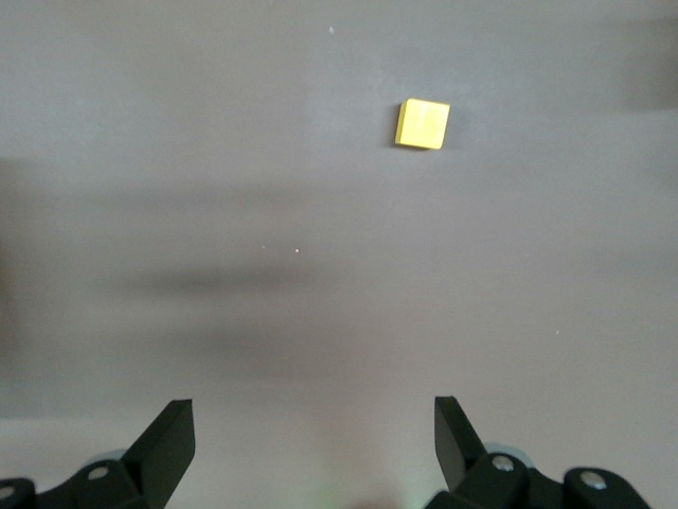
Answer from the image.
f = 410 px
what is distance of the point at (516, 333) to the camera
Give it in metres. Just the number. 0.585
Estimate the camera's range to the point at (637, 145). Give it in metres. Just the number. 0.514
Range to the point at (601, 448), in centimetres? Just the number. 63.6
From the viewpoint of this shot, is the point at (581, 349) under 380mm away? no
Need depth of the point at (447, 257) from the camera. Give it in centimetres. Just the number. 55.6
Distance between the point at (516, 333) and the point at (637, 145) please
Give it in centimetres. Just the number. 28.8
